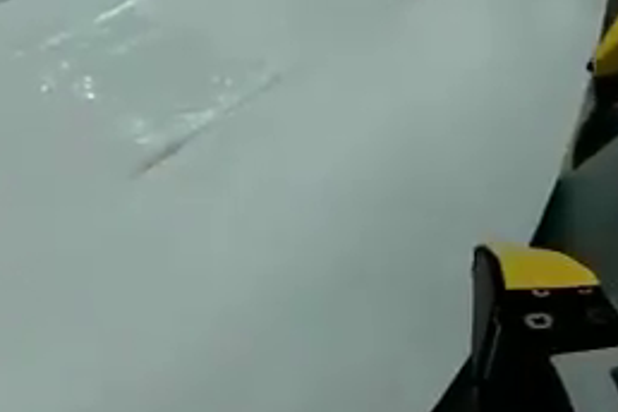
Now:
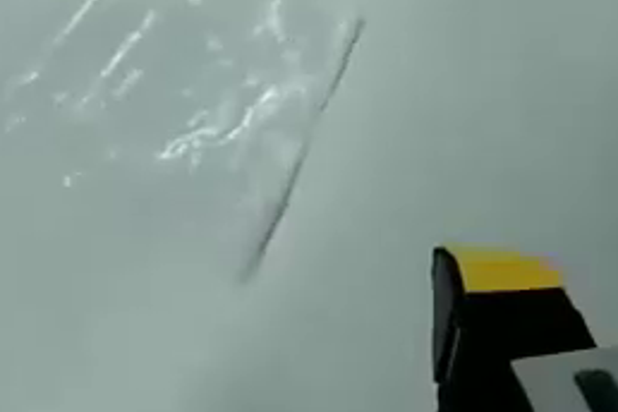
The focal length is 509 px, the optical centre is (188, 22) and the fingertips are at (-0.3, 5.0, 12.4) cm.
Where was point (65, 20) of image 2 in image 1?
[99, 13]
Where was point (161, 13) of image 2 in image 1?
[166, 31]
